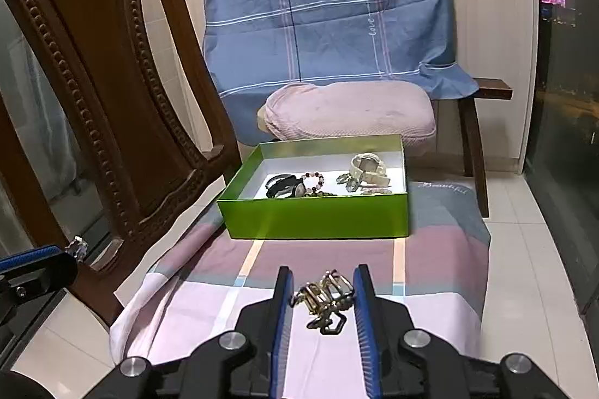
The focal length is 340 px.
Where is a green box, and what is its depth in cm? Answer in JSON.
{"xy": [315, 222], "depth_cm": 47.0}
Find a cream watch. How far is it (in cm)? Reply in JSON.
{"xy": [370, 169], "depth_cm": 60.7}
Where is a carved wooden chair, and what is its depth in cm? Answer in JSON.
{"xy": [75, 56], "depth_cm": 30.4}
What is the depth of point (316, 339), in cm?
34.1
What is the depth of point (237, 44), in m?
1.16
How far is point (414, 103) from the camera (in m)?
0.73
